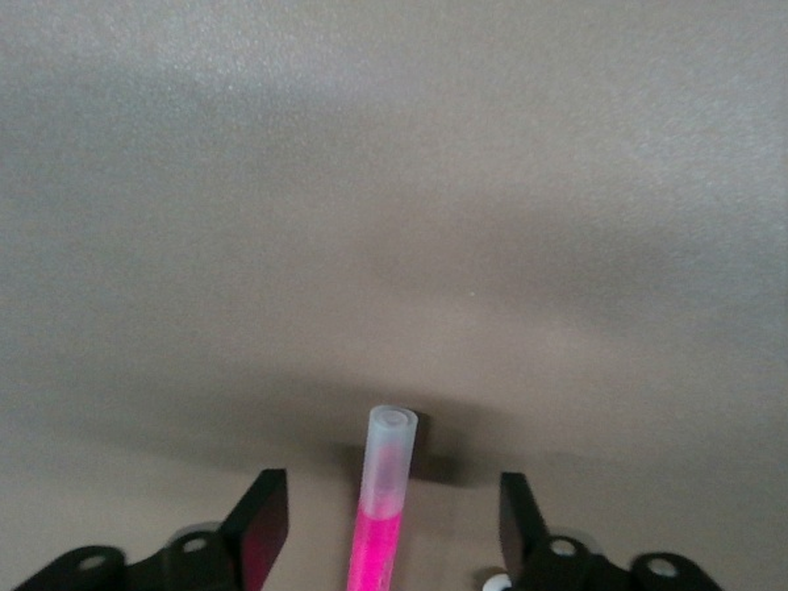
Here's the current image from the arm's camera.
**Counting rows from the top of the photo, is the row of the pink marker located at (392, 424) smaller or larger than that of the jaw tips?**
smaller

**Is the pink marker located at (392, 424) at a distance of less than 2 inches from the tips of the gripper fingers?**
yes

